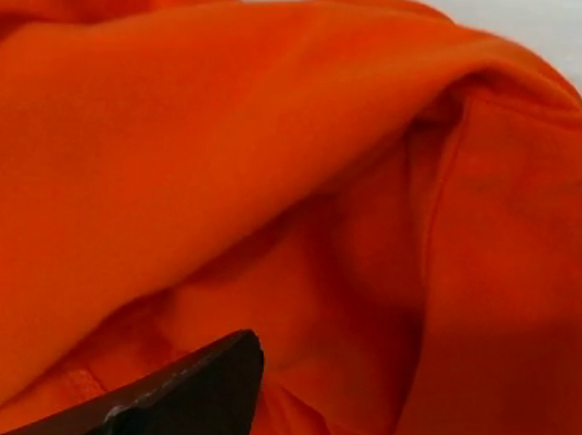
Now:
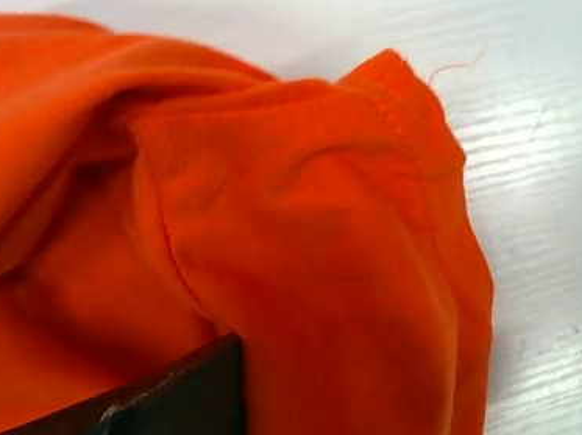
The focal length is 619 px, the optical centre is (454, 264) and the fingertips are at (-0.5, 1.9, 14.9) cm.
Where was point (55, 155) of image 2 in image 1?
[412, 111]
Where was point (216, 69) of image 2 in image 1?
[549, 81]
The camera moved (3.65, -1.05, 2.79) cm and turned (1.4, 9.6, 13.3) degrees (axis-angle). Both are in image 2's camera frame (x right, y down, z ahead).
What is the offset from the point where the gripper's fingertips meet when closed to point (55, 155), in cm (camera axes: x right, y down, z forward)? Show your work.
Match in image 1: (412, 111)
Lens distortion: small
With the camera's turn undone = (412, 111) rotated by (-1.4, -9.6, -13.3) degrees = (273, 149)
Shift in x = 273 − 55 = 218 px
Pixels from centre = 273 − 454 = -181 px
Depth = (focal length × move right − pixels from centre × move ahead) / shift = (619 × 3.65 − (-181) × 2.79) / 218 = (2259.35 − (-504.99)) / 218 = 2764.34 / 218 = 12.7 cm
Right of the camera = (x − centre x) × depth / focal length = (55 − 454) × 12.7 / 619 = -8.2 cm
Down from the camera = (y − centre y) × depth / focal length = (155 − 264) × 12.7 / 619 = -2.2 cm
From the fingertips = (right, down, depth) − fingertips = (-8.2, -2.2, 12.7) − (-0.5, 1.9, 14.9) = (-7.7, -4.1, -2.2) cm
Would closing now pinch that exact spot? no
